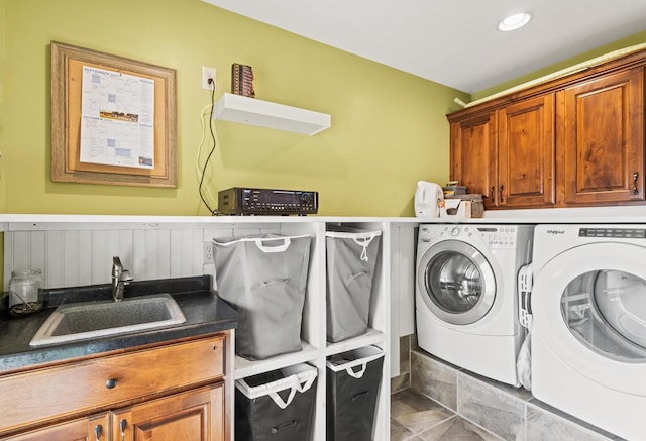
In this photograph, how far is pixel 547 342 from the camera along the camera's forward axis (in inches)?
72.6

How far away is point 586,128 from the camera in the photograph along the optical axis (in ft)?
7.20

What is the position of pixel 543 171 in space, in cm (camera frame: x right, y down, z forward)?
(153, -34, 241)

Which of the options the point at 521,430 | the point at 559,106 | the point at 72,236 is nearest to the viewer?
the point at 72,236

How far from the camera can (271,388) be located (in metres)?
1.48

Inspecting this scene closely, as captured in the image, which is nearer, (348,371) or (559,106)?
(348,371)

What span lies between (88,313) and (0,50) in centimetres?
117

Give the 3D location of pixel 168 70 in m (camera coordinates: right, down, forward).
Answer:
(-0.80, -0.77, 1.78)

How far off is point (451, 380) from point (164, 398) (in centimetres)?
183

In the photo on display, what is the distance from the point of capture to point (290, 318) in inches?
64.4

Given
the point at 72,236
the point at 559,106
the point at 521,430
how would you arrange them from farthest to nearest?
the point at 559,106
the point at 521,430
the point at 72,236

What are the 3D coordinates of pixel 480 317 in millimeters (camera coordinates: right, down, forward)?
(978, 600, 2150)

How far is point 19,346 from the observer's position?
1.05 meters

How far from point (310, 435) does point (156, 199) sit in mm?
1403

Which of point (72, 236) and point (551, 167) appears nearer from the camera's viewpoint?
point (72, 236)

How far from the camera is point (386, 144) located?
263 cm

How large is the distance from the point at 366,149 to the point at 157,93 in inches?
54.9

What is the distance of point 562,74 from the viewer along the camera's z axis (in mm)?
2281

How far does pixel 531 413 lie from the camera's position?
1.87 meters

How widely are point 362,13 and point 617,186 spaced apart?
1810mm

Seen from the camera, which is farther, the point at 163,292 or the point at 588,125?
the point at 588,125

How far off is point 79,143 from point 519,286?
2.40 metres

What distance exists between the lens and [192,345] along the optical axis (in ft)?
4.17
